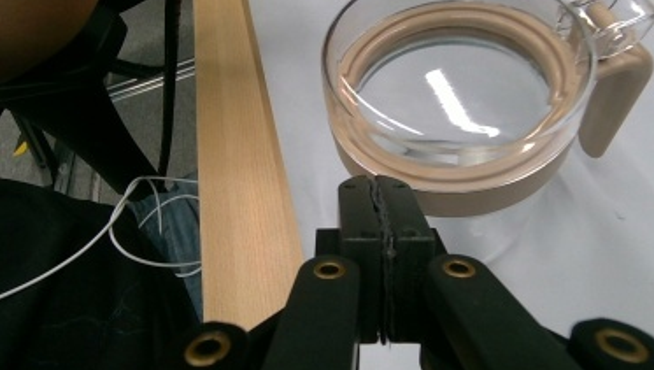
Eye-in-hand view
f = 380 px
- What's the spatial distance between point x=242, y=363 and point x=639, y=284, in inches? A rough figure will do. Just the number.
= 7
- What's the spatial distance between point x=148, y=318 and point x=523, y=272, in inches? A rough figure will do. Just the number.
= 8
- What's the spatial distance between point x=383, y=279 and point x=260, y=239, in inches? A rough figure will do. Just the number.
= 6
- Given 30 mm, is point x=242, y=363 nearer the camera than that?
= Nope
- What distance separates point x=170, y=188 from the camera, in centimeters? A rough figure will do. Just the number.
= 32
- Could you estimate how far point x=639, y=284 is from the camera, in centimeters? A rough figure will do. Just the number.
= 16
